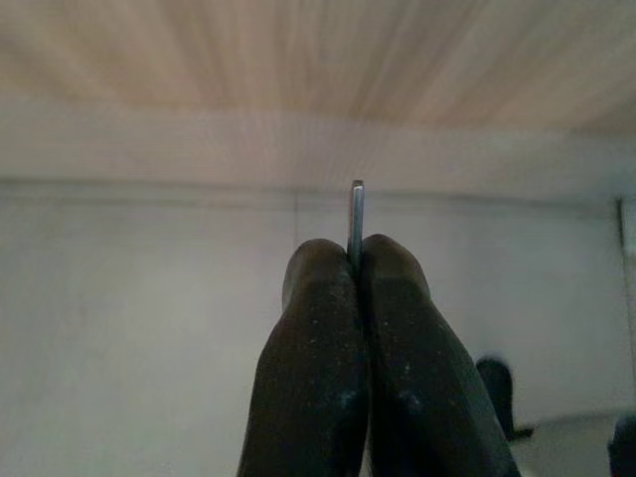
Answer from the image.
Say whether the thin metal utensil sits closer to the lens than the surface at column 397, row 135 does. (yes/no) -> yes
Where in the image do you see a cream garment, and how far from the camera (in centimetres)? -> I'd need a view that shows the cream garment, and this one doesn't.
